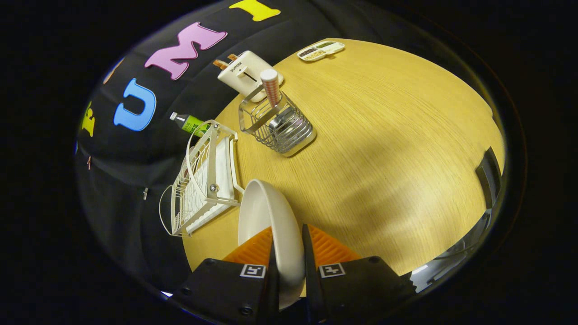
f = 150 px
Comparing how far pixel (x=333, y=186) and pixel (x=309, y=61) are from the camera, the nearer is pixel (x=333, y=186).
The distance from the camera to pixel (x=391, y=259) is 4.3 inches.
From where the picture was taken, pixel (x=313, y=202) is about 7.8 inches away.
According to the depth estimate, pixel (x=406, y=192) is 5.2 inches from the camera.
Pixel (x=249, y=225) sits 9.0 inches from the camera.
